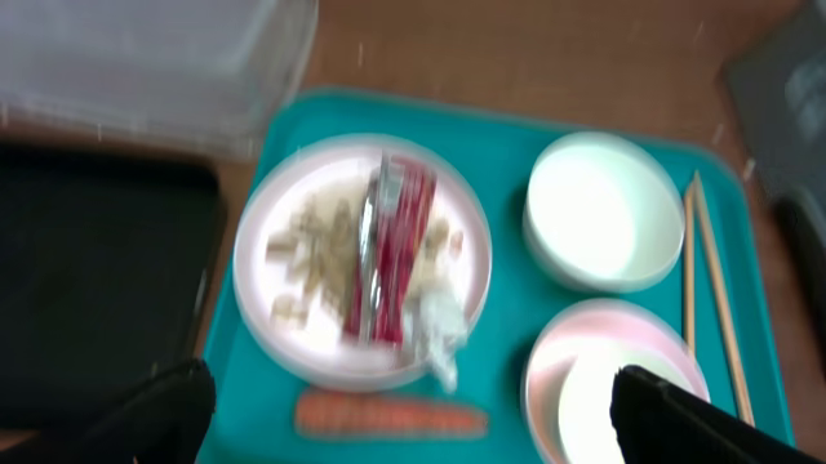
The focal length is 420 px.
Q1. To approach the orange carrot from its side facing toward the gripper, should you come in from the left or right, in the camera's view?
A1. right

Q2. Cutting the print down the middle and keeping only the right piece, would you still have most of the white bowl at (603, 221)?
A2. yes

